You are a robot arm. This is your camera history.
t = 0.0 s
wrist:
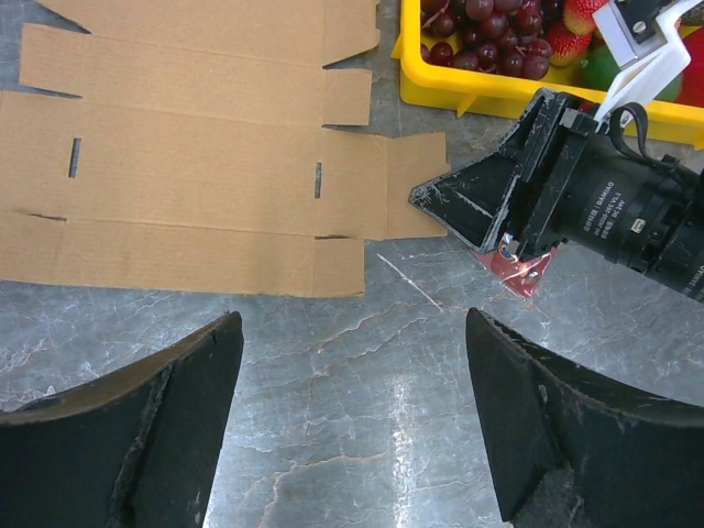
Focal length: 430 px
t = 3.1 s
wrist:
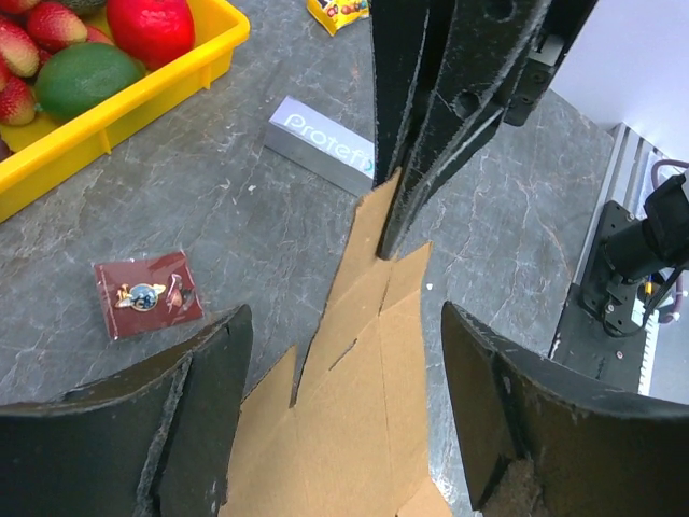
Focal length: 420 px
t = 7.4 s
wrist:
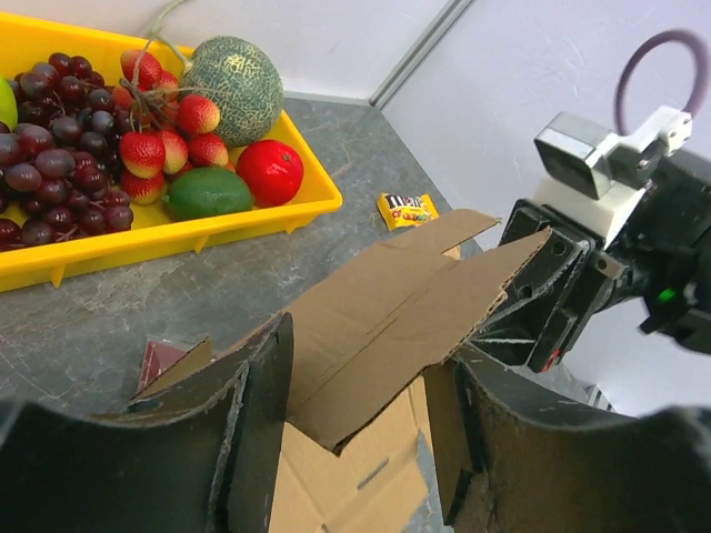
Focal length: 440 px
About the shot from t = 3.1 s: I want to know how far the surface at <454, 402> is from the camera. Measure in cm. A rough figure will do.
13
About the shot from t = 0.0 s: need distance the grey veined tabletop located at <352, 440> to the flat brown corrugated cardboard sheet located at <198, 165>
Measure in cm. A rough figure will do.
23
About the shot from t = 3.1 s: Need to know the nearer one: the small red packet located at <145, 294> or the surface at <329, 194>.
small red packet located at <145, 294>
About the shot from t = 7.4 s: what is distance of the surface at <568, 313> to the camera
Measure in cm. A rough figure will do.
28
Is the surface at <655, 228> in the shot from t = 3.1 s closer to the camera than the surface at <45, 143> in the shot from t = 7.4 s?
No.
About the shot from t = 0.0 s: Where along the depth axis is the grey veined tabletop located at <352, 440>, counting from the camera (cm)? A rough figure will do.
32
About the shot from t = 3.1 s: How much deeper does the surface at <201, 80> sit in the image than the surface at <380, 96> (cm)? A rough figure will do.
28
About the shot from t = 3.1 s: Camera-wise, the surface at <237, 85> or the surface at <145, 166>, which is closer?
surface at <145, 166>
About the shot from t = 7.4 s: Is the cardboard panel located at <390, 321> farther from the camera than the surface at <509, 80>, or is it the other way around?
surface at <509, 80>
